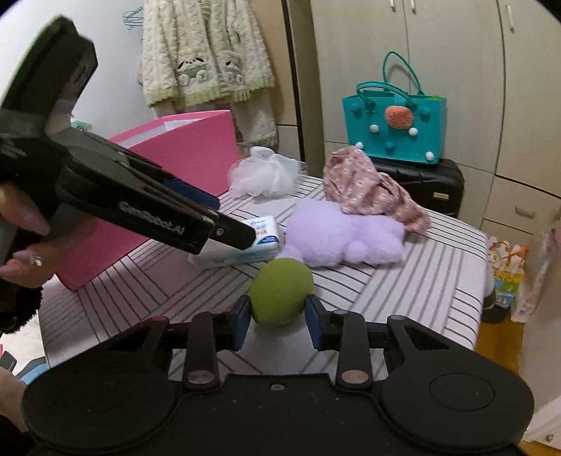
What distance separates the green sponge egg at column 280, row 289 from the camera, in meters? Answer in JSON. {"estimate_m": 0.142}
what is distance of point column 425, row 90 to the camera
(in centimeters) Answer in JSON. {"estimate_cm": 65.3}
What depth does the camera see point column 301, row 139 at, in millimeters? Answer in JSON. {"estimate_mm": 811}
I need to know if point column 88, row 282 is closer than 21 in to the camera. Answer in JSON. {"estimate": true}
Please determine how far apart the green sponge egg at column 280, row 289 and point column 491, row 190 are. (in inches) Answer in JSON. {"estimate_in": 38.1}
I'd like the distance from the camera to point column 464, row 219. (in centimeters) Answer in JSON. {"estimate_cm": 81.2}
